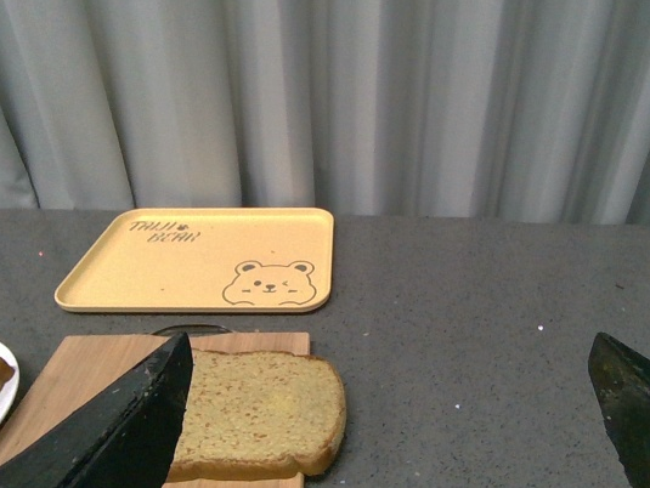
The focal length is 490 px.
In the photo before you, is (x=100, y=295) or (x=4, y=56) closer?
(x=100, y=295)

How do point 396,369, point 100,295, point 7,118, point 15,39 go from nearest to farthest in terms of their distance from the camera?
1. point 396,369
2. point 100,295
3. point 15,39
4. point 7,118

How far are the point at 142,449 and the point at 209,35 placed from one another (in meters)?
0.61

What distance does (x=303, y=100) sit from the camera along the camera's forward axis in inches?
25.84

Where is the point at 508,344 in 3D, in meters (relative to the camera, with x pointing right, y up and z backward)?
(0.184, -0.101, -0.480)

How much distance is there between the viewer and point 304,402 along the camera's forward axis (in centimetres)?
38.6

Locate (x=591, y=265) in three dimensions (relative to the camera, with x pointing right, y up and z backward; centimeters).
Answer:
(33.7, -2.7, -60.0)

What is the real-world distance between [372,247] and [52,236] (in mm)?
452

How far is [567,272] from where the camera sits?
1.926ft

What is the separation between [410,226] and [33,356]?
1.587 feet

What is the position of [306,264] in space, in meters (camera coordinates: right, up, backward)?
(-0.023, -0.025, -0.609)

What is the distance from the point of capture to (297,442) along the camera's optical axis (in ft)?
1.17

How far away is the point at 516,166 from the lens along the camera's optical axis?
27.80 inches

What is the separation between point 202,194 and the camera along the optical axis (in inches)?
28.22

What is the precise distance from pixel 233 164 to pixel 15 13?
313mm

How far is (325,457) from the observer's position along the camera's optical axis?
352mm

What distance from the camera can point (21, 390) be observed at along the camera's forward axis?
447mm

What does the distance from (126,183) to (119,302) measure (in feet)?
0.82

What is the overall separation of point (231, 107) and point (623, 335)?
1.811 feet

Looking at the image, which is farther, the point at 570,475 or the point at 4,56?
the point at 4,56

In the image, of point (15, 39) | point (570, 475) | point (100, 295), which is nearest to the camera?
point (570, 475)

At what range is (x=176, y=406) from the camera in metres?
0.09
